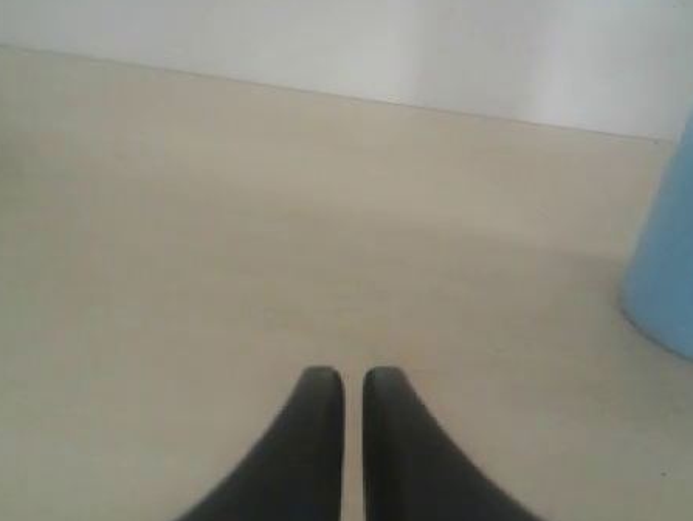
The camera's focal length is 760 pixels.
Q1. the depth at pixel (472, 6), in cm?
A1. approx. 60.6 cm

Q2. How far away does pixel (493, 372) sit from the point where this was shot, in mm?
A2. approx. 394 mm

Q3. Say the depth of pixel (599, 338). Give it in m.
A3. approx. 0.425 m

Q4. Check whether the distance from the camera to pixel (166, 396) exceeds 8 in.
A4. yes

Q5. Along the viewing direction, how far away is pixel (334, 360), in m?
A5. approx. 0.389 m

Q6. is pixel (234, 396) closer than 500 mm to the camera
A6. yes

